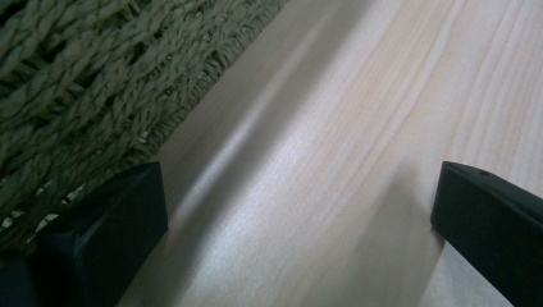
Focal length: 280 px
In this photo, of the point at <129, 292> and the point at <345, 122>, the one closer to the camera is the point at <129, 292>.
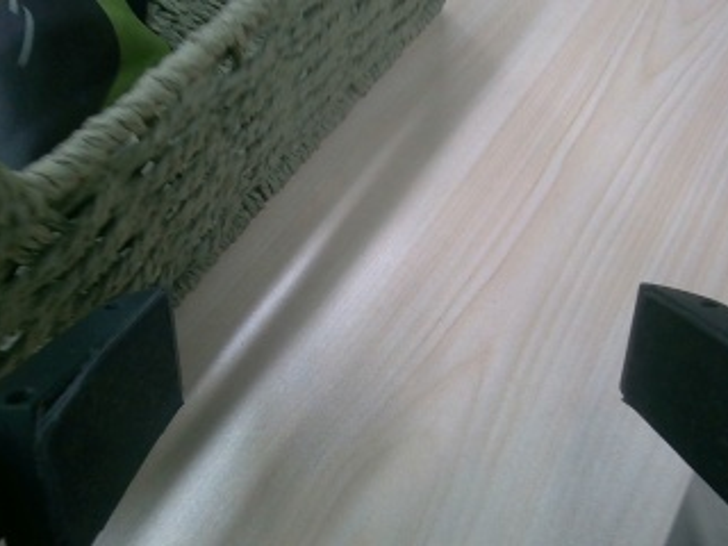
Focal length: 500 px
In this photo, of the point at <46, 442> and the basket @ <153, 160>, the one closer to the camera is the point at <46, 442>.
